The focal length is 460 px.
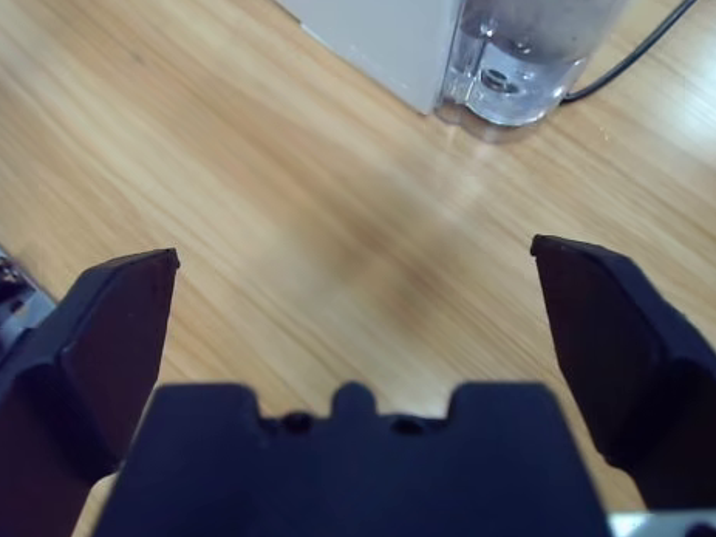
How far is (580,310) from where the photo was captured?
99 millimetres

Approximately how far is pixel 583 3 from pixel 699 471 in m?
0.203

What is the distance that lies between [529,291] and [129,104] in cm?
32.2

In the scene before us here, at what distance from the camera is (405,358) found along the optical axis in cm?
29.7

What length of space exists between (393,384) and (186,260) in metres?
0.164

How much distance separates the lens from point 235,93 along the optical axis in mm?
346

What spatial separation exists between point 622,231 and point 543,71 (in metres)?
0.128

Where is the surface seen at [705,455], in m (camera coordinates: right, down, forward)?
(0.052, 0.028, 0.068)

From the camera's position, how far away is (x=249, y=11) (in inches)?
14.28

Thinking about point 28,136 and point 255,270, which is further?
point 28,136

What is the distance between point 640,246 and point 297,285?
0.230m

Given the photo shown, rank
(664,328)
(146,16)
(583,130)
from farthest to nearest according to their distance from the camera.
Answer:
1. (146,16)
2. (583,130)
3. (664,328)

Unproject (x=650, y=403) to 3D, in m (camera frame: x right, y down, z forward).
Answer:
(0.048, 0.022, 0.076)

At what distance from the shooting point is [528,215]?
31.6 cm

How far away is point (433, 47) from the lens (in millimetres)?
264

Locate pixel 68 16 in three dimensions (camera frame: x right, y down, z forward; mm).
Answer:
(-235, -205, 368)

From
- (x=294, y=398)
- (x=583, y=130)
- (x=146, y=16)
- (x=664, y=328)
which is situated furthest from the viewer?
(x=146, y=16)

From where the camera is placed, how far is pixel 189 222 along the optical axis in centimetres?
32.3

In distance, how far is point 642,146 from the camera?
0.324 meters

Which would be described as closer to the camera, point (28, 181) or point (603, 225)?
point (603, 225)

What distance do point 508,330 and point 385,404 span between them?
0.303 feet

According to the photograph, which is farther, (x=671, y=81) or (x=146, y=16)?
(x=146, y=16)

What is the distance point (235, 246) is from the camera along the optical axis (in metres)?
0.318
